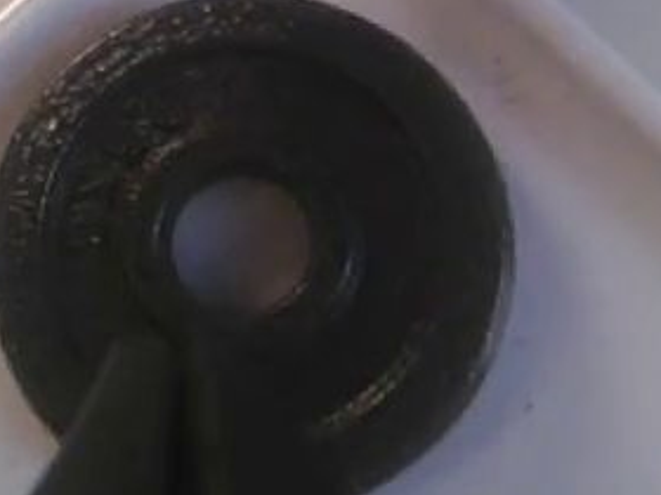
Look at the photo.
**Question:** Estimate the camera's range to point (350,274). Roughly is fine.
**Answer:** 20 cm

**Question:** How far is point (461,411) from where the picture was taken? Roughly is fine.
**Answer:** 19 cm

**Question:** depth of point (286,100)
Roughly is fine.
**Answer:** 20 cm

